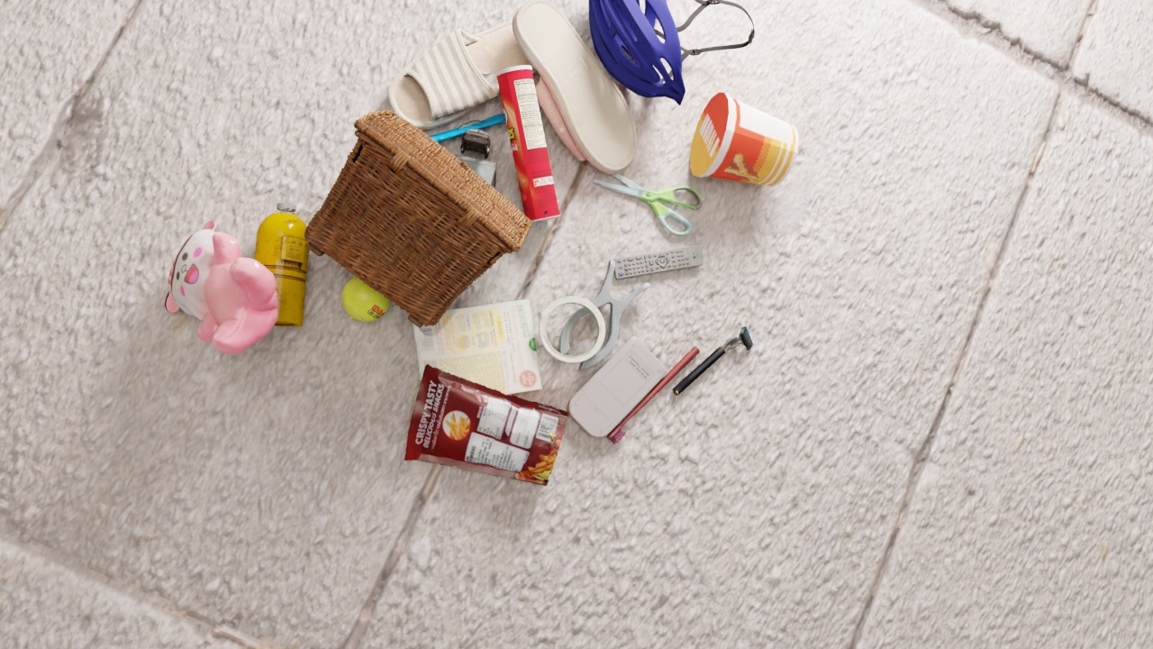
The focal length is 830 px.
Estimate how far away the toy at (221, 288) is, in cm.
106.7
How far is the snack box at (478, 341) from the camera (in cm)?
117.0
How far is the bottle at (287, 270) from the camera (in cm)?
112.4
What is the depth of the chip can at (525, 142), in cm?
118.1
